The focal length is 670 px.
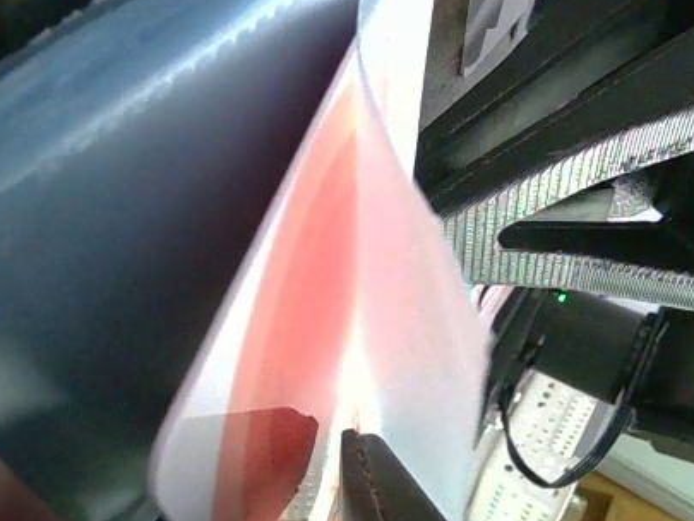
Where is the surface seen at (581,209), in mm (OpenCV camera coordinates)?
(46, -10, 136)

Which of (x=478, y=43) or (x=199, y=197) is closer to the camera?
(x=199, y=197)

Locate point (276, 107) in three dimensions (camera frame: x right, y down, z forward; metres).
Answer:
(-0.007, -0.015, 0.063)

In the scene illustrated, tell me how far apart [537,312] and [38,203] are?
1.403 feet

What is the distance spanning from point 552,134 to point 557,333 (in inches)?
13.91

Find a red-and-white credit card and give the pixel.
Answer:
(305,311)

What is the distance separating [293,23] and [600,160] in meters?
0.067

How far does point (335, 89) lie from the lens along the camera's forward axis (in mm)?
69

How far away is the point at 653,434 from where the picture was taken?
40.8 cm

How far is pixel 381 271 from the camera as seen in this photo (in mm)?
89

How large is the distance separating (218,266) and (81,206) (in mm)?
23

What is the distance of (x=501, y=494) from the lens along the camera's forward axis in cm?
72.7

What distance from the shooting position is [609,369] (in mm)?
430

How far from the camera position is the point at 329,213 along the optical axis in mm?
75

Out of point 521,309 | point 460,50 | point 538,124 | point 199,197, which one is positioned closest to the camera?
point 199,197

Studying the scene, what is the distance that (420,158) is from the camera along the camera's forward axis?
12.2 cm

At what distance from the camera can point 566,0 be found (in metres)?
0.128
